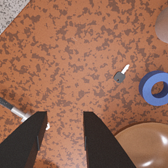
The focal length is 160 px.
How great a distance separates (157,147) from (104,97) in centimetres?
16.2

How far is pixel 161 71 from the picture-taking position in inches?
11.06

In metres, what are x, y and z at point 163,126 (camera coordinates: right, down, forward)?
(0.148, 0.080, 0.297)

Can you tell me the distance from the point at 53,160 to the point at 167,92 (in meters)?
0.27

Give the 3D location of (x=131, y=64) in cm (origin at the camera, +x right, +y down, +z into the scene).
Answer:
(8.5, -3.4, 28.1)

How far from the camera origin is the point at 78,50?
0.883 ft

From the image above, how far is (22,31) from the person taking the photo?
0.26 m

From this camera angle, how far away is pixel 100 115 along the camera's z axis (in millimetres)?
311

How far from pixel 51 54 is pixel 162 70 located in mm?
202

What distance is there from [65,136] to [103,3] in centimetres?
25.8

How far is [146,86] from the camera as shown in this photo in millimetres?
275

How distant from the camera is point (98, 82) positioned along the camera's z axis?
0.948 ft

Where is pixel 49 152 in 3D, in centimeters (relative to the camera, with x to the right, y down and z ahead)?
(-7.5, 14.9, 33.4)

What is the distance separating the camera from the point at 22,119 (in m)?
0.28

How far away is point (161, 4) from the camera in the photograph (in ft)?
0.83

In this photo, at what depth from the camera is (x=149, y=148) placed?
335mm
